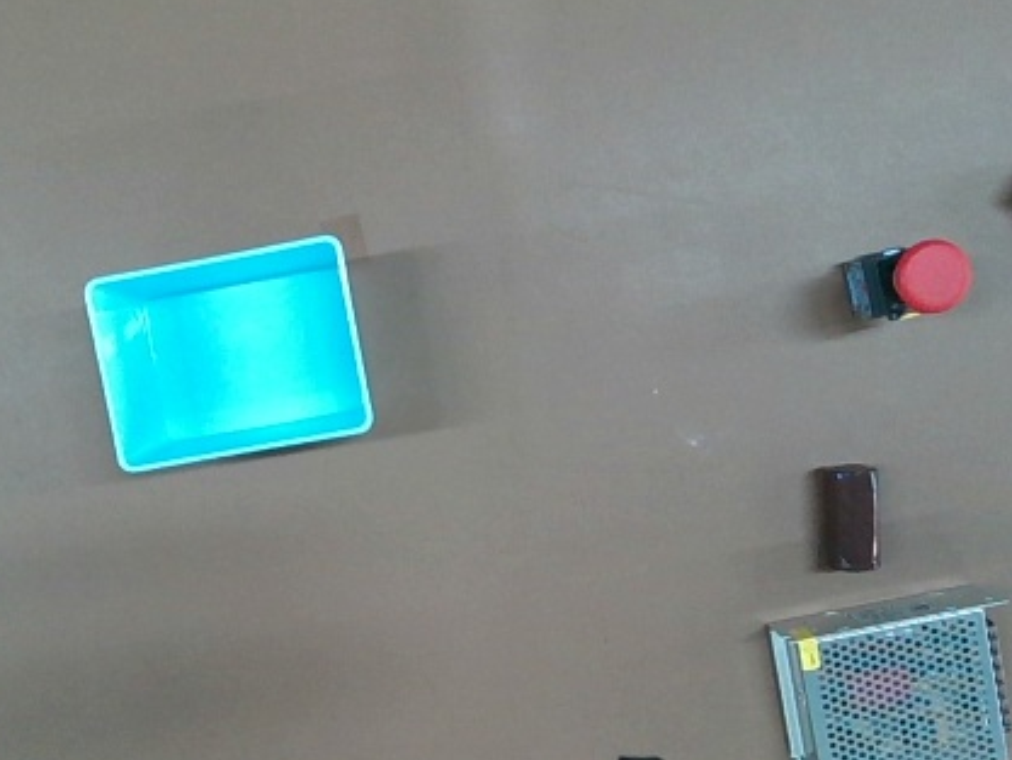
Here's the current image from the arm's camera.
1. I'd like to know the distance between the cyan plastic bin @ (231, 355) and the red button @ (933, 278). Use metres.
The actual distance between the cyan plastic bin @ (231, 355) and the red button @ (933, 278) is close to 0.394 metres.
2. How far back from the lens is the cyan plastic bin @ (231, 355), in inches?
The cyan plastic bin @ (231, 355) lies at roughly 22.8 inches from the camera.
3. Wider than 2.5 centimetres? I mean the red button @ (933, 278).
Yes
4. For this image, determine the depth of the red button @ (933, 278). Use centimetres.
The red button @ (933, 278) lies at roughly 48.6 centimetres from the camera.
